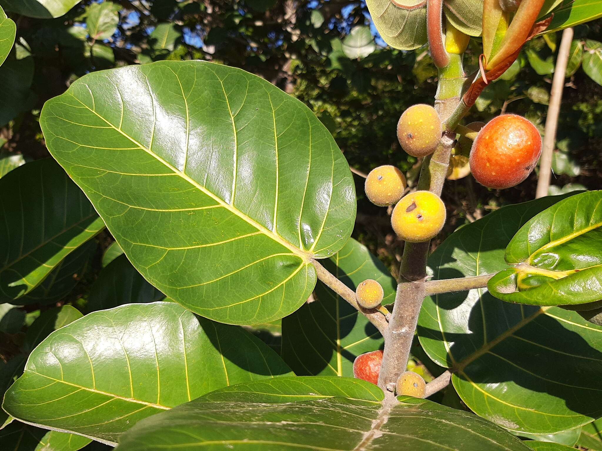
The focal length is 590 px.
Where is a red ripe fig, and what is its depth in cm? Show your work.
Position in the image: (505, 151)
Opposite edges: (480, 183), (528, 121)
Apparent size = √((528 - 480)² + (183 - 121)²) = 78 px
Actual size ≈ 2.3 cm
Depth = focal length · actual size / apparent size = 590 · 2.3 / 78 = 17.4 cm
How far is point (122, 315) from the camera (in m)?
0.23
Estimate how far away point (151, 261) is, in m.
0.20
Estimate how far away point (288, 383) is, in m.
0.19
